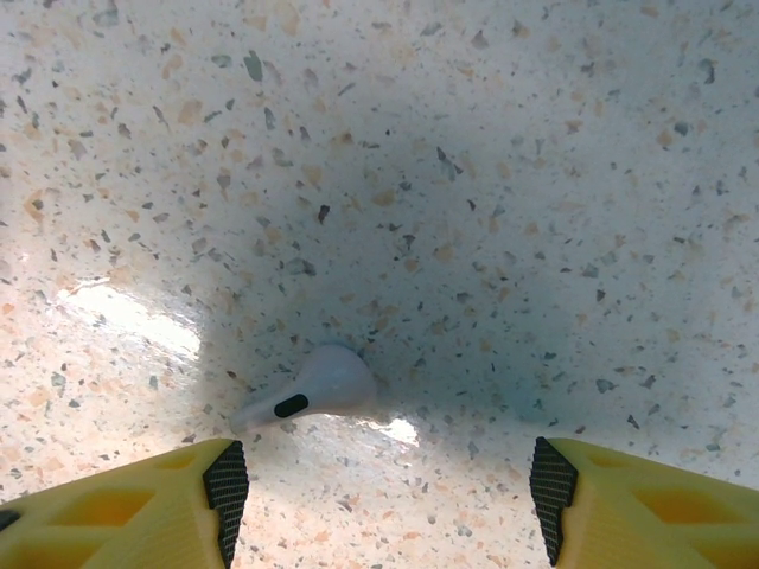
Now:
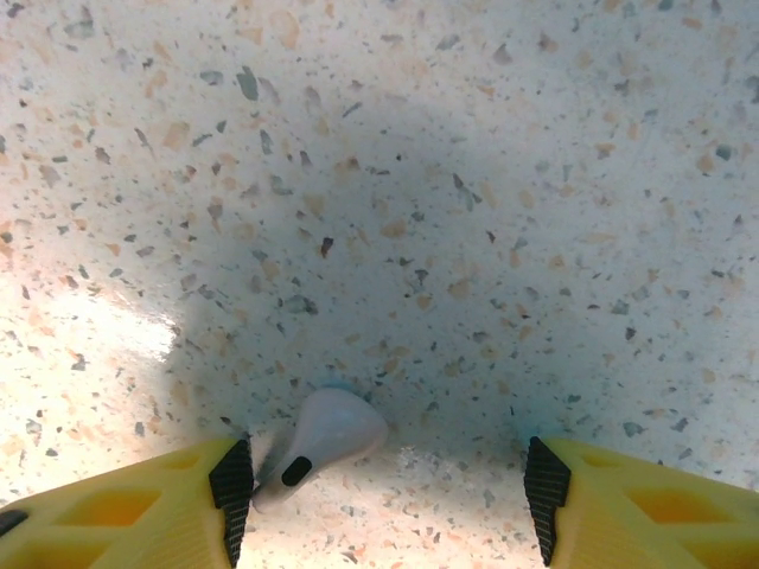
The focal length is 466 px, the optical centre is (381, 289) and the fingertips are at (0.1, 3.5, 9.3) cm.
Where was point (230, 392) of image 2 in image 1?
[236, 348]
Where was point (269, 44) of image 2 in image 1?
[273, 31]
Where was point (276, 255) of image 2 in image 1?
[278, 221]
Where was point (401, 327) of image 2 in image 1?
[391, 288]
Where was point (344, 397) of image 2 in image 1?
[339, 354]
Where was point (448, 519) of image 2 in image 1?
[436, 470]
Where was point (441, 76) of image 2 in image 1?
[426, 59]
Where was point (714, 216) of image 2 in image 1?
[674, 187]
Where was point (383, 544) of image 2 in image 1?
[375, 494]
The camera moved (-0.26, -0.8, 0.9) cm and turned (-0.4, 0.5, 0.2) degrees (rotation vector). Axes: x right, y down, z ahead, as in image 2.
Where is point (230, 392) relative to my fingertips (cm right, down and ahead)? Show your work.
In image 1: (236, 348)
Lens distortion: small
With the camera's turn undone = (236, 348) rotated by (0.4, -0.5, -0.2) degrees = (232, 345)
Disparity in y = 345 − 392 = -47 px
Pixels from centre = 345 − 289 = 56 px
Depth = (focal length × move down − pixels from centre × move ahead) ÷ disparity = (466 × (-0.8) − 56 × 0.9) ÷ (-47) = (-372.8 − 50.4) ÷ (-47) = -423.2 ÷ (-47) = 9.0 cm
Right of the camera = (x − centre x) × depth ÷ focal length = (230 − 381) × 9.0 ÷ 466 = -2.9 cm
Down from the camera = (y − centre y) × depth ÷ focal length = (392 − 289) × 9.0 ÷ 466 = 2.0 cm
From the fingertips = (right, down, depth) − fingertips = (-2.9, 2.0, 9.0) − (0.1, 3.5, 9.3) = (-3.0, -1.5, -0.3) cm
If I closed now, would that point be between the fingertips? maybe
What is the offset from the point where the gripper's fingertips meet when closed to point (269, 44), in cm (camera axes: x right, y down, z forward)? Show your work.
In image 1: (273, 31)
Lens distortion: small, but the point shifts too little to triangulate reliably
Estimated depth ≈ 7.4 cm
Right of the camera = (x − centre x) × depth ÷ focal length = (269 − 381) × 7.4 ÷ 466 = -1.8 cm
Down from the camera = (y − centre y) × depth ÷ focal length = (44 − 289) × 7.4 ÷ 466 = -3.9 cm
From the fingertips = (right, down, depth) − fingertips = (-1.8, -3.9, 7.4) − (0.1, 3.5, 9.3) = (-1.9, -7.4, -1.9) cm
If I closed now, would that point be between the fingertips? no
